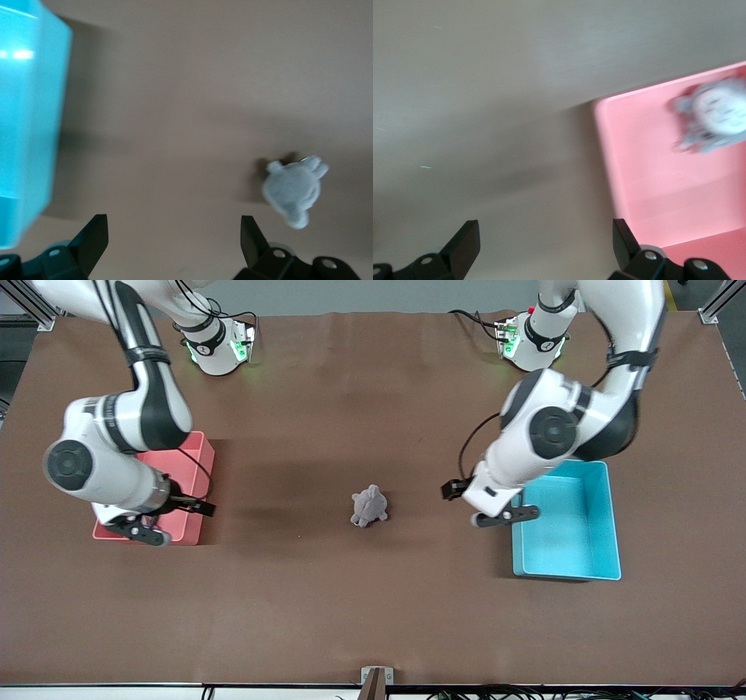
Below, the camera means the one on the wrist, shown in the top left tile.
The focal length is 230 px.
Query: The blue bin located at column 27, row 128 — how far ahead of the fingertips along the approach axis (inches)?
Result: 4.2 inches
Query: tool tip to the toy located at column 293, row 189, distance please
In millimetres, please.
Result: 266 millimetres
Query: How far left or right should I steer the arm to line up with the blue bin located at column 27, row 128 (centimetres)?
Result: Left 18.1 centimetres
